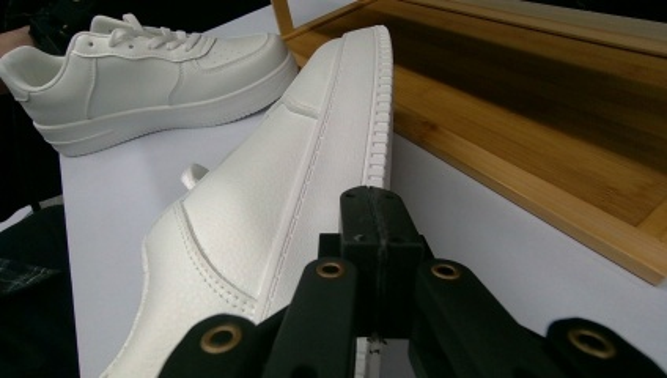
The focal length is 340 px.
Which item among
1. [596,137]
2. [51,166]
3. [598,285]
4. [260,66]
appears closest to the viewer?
[598,285]

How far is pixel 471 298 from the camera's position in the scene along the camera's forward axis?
6.4cm

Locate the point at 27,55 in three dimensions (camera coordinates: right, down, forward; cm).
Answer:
(-28.8, -12.7, 32.2)

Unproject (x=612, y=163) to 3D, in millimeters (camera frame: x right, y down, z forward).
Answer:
(179, -17, 216)

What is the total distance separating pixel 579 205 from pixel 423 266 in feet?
0.564

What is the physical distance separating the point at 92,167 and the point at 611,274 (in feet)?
1.401

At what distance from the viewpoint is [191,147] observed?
1.093 ft

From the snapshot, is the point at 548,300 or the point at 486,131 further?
the point at 486,131

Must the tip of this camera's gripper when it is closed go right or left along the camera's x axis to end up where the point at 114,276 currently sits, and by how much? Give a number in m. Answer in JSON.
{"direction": "left", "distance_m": 0.163}

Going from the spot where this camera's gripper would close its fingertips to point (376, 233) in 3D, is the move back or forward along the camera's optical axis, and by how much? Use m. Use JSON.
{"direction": "back", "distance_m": 0.030}

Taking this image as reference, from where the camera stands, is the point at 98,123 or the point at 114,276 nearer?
the point at 114,276

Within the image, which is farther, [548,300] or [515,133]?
[515,133]

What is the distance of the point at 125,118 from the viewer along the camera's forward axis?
341 mm

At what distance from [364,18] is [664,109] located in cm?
34.2

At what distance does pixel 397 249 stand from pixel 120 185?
0.317 metres

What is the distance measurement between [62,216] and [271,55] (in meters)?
0.291

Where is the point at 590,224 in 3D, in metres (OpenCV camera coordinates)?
(0.142, 0.019, 0.186)

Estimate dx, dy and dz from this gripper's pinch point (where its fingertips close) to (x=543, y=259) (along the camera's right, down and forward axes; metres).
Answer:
(0.107, 0.030, 0.074)

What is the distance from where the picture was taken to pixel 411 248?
0.077m

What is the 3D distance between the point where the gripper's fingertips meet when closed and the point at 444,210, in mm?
127

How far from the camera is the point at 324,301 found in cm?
6.3

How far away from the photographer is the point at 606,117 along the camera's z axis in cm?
24.5

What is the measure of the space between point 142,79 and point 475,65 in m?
0.317

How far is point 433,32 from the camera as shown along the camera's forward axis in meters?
0.391

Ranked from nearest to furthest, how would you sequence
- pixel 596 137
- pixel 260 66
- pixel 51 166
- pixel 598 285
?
pixel 598 285
pixel 596 137
pixel 260 66
pixel 51 166

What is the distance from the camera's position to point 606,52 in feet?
0.980

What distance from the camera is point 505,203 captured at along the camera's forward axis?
0.708ft
